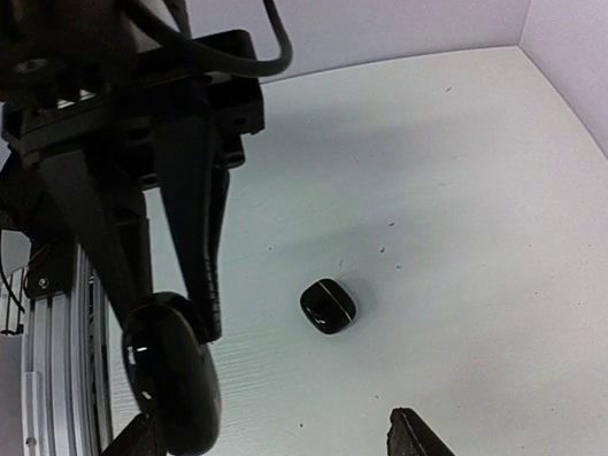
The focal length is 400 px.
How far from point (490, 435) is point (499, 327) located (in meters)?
0.111

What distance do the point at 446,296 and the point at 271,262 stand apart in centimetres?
19.1

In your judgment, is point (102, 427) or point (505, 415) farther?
point (102, 427)

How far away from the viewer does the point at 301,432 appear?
1.105ft

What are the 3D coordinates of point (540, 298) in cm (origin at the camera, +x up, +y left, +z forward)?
(-7.5, -26.1, 37.8)

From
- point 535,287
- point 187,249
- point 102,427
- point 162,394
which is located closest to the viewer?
point 162,394

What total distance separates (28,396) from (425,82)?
690 mm

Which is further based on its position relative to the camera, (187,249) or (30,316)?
(30,316)

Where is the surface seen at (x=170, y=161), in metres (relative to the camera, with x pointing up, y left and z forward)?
(0.021, 0.042, 0.120)

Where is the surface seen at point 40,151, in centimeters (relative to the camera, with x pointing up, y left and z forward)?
(2.7, 9.0, 11.4)

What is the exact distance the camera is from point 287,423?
1.122 ft

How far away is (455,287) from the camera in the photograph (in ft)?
1.299

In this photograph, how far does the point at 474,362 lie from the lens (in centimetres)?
35.5

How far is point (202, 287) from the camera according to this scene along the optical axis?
0.417 feet

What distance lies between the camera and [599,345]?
34.2cm

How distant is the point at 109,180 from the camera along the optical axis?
131mm

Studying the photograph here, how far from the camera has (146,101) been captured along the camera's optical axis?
12.0 centimetres

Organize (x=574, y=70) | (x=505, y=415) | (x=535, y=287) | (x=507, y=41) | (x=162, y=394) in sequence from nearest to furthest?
(x=162, y=394), (x=505, y=415), (x=535, y=287), (x=574, y=70), (x=507, y=41)

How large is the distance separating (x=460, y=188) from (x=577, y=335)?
0.730ft

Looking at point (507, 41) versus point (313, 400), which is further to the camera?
point (507, 41)

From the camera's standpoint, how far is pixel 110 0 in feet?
0.221

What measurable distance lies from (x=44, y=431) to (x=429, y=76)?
708 mm

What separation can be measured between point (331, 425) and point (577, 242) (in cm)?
35.6
